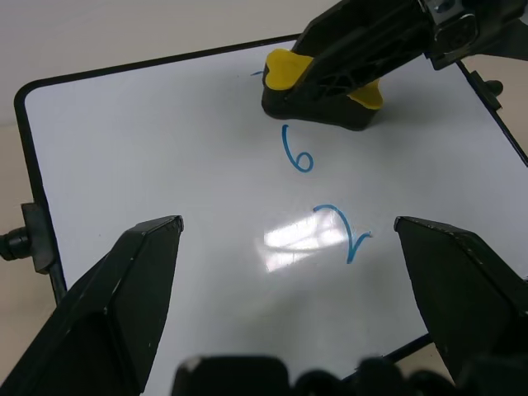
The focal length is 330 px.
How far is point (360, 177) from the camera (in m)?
0.184
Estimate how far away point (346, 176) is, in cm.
18.3
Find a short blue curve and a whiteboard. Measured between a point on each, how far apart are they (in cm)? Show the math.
Short blue curve: at (352, 247), depth ≈ 16.8 cm
Whiteboard: at (175, 138), depth ≈ 17.5 cm
Difference across the image ≈ 11.0 cm
Depth difference = 17.5 − 16.8 = 0.7 cm
Straight-line distance = √(difference across the image² + depth difference²) = √(11.0² + 0.7²) = 11.0 cm
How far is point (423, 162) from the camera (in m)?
0.194
